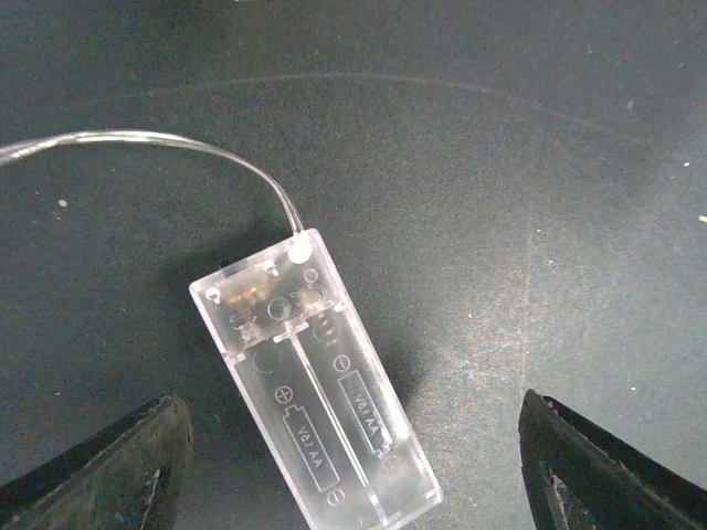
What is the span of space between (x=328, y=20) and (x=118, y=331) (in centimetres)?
10.1

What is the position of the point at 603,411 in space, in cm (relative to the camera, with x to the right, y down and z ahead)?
(8.0, 4.6, 13.7)

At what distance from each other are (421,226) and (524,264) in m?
0.035

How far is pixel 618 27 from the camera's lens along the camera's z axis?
5.57 inches

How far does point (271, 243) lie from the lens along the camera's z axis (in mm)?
117

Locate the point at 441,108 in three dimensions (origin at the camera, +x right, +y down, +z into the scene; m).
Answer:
(0.026, -0.047, 0.128)

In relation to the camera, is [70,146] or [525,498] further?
[525,498]

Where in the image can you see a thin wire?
(166,138)

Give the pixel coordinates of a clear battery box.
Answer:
(315, 381)

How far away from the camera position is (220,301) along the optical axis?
0.329 feet

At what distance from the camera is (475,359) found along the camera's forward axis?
0.128 meters

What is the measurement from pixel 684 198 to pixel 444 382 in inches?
4.13

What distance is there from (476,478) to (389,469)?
1.49 inches

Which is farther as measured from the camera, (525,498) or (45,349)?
(525,498)

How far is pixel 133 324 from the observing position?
0.358ft

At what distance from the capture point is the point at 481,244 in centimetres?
13.0

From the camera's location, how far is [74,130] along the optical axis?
0.353 ft

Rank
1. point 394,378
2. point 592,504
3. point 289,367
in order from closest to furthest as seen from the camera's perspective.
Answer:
point 592,504 < point 289,367 < point 394,378

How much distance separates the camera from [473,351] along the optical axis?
128 millimetres
